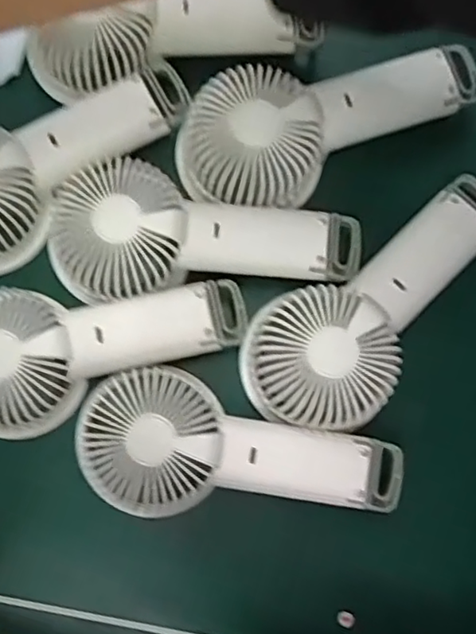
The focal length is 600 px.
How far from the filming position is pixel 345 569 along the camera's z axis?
376 millimetres

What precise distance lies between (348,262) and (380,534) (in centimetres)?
17.2

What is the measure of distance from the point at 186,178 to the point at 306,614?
281 mm

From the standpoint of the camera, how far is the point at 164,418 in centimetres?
32.6

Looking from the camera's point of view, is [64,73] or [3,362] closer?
[3,362]

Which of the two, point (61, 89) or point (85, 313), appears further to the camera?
point (61, 89)

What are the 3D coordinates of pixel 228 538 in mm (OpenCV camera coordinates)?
(-7, 150, 393)

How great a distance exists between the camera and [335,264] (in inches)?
14.55

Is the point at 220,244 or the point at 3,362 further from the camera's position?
the point at 220,244

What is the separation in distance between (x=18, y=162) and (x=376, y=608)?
0.34m

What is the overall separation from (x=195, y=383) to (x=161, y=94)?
180 mm

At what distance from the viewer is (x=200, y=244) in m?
0.36

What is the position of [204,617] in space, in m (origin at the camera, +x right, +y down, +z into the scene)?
(-0.021, 0.186, 0.353)

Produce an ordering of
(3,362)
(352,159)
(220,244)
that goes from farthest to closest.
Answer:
(352,159), (220,244), (3,362)

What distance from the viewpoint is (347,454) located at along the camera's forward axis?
34.1cm

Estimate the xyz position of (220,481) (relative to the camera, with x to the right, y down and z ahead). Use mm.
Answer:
(-11, 93, 331)

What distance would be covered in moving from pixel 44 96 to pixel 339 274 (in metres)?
0.22

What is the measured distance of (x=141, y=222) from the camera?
346 millimetres

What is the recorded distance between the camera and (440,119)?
1.310 feet

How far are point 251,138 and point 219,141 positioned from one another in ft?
0.06

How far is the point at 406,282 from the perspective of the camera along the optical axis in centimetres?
36.2

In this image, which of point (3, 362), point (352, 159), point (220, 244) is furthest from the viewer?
point (352, 159)

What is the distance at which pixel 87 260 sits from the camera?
1.143 feet
